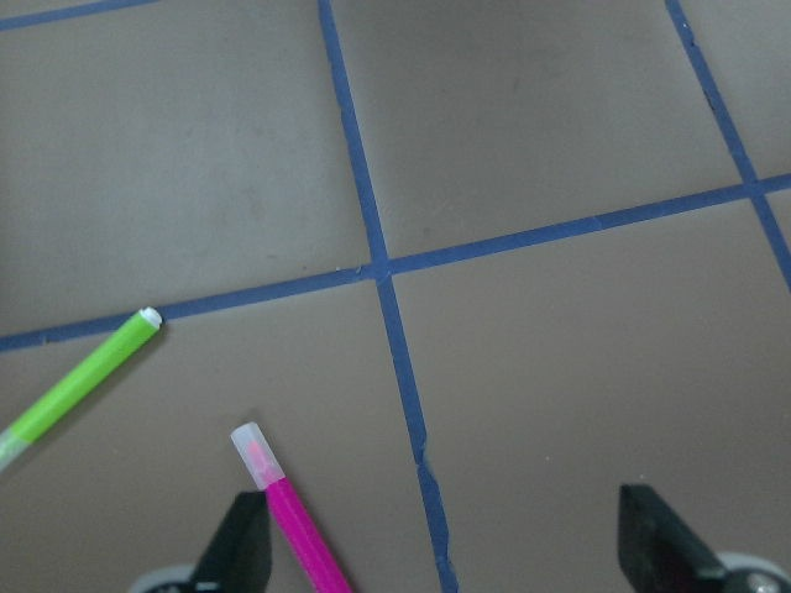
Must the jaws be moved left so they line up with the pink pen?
yes
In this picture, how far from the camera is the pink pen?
around 0.295 m
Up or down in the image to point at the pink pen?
down
